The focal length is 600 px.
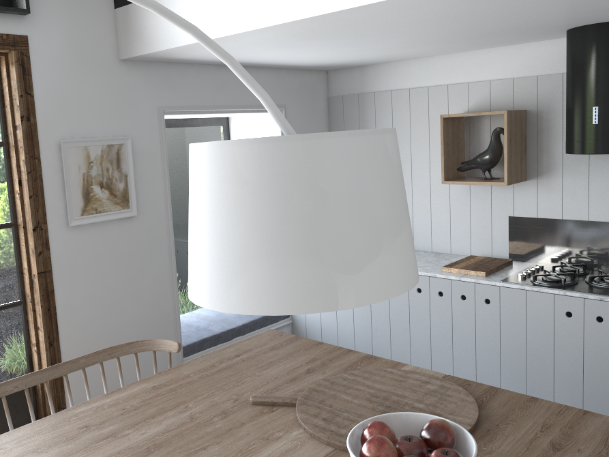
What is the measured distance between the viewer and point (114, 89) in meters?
3.43

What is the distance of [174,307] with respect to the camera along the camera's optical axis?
12.7 feet

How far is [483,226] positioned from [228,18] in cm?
231

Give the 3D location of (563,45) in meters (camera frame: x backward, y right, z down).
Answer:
(-3.64, 1.56, -1.10)

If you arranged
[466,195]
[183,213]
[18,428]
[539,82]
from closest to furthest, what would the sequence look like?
[18,428] → [539,82] → [466,195] → [183,213]

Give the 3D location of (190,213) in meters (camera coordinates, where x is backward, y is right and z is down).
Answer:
(-1.10, -0.21, -0.03)

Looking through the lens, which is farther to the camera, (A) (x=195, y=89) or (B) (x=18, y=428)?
(A) (x=195, y=89)

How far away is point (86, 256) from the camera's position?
3387 millimetres

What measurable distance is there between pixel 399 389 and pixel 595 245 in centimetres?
215

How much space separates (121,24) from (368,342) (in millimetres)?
2612

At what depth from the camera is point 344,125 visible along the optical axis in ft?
15.7

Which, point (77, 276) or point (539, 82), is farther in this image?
point (539, 82)

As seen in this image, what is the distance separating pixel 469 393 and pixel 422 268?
1920 millimetres

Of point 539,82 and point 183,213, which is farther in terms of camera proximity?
point 183,213

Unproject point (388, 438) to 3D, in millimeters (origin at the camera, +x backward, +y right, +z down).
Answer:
(-1552, 214, 530)

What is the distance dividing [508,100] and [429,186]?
2.69 ft

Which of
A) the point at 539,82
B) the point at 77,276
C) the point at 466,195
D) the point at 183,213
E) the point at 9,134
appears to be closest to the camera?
the point at 9,134

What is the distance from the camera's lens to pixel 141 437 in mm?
1928

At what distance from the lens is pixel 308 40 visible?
3.12 m

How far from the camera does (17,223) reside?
10.5 feet

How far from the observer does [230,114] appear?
171 inches

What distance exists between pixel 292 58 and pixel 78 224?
1685 mm

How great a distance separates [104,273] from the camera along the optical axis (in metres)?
3.48
